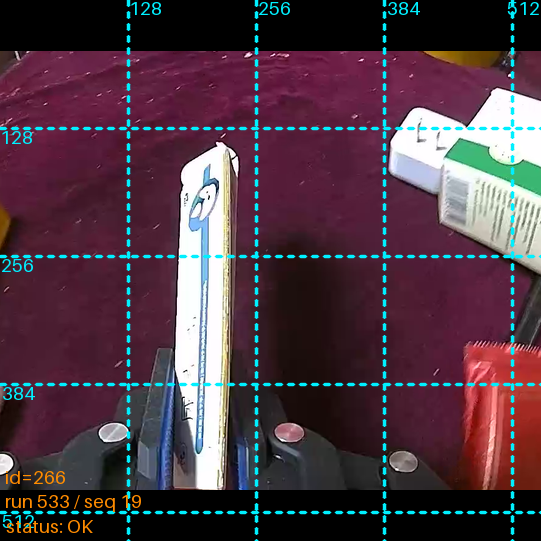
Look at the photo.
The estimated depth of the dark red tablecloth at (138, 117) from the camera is 29.2 centimetres.
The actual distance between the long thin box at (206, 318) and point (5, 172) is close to 31.9 centimetres.
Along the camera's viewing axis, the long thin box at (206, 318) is 10.0 centimetres out.
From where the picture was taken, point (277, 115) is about 26.2 centimetres away.
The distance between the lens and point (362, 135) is 23.9 centimetres.
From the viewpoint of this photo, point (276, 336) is 17.2 centimetres away.
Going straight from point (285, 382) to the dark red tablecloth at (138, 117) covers 25.5 centimetres.
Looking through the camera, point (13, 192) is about 26.6 centimetres away.
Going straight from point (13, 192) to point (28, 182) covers 1.7 centimetres.
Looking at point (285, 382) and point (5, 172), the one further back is point (5, 172).
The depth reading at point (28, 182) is 27.0 centimetres.
